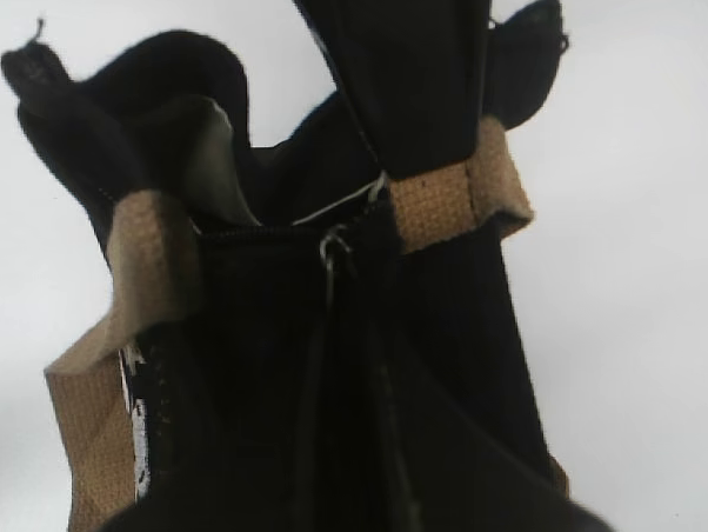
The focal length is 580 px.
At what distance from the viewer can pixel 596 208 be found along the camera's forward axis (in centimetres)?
35.3

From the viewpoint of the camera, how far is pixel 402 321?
0.116 metres

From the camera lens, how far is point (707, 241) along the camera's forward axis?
1.190 feet

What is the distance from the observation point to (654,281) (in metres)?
0.353

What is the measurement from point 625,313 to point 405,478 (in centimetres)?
32.0

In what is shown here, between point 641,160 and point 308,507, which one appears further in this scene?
point 641,160

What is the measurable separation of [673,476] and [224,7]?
1.219 feet

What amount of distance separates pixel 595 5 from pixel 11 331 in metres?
0.389

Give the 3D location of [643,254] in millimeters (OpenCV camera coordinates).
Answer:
(176, -7, 354)

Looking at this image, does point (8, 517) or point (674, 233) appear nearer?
point (8, 517)

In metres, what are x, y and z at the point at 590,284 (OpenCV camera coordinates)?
(0.141, 0.011, 0.346)

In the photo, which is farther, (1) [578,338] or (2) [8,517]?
(1) [578,338]

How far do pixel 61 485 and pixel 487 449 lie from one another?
26.9cm

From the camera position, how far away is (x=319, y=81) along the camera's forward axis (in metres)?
0.330

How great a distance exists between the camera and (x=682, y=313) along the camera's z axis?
13.93 inches

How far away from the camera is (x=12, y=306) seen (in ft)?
0.938

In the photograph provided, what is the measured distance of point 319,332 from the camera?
0.107 metres
